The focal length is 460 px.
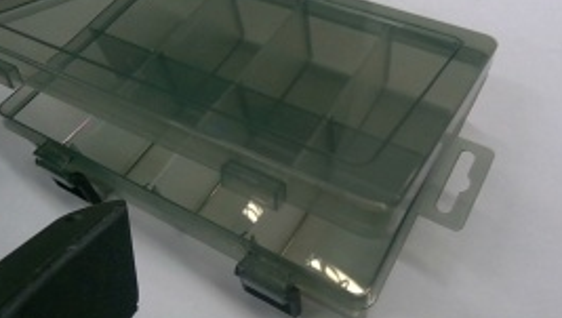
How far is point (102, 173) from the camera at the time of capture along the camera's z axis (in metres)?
0.214

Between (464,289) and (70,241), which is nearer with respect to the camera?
(70,241)

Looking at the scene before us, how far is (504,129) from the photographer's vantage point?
231 millimetres

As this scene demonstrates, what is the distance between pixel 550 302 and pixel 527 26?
17.2 centimetres

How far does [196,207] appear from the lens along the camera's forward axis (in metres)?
0.225

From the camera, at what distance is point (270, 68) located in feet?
0.800

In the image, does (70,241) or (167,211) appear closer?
(70,241)

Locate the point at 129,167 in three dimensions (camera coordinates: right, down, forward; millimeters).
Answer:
(-78, 5, 245)

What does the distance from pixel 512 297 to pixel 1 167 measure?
26.9 centimetres

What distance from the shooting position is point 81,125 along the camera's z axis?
26.5cm

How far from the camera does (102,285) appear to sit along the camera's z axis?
78mm

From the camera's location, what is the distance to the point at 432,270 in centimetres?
19.3

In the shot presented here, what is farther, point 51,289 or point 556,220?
point 556,220

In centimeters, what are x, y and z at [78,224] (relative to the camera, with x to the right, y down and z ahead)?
(-3.4, 1.1, 8.0)

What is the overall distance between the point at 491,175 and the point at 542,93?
6.3 cm

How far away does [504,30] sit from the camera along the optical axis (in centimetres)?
27.3

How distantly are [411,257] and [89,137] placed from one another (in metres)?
0.182
